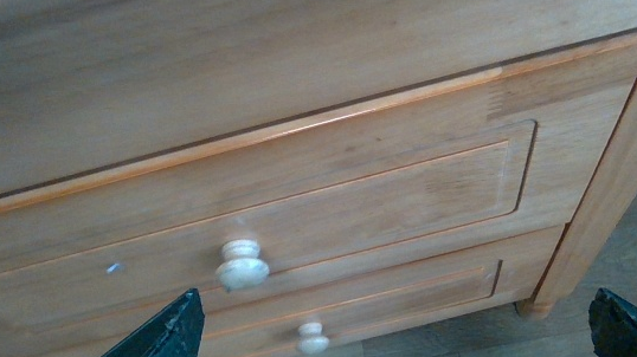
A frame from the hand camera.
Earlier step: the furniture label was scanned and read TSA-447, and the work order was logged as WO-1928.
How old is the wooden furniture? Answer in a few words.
Can't tell from the photo.

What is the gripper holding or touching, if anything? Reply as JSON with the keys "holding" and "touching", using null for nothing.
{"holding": null, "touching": null}

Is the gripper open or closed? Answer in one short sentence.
The gripper is open.

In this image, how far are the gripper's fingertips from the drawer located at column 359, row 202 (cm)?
The separation between the fingertips and the drawer located at column 359, row 202 measures 12.0 centimetres.

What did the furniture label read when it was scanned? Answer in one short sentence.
The furniture label read TSA-447.

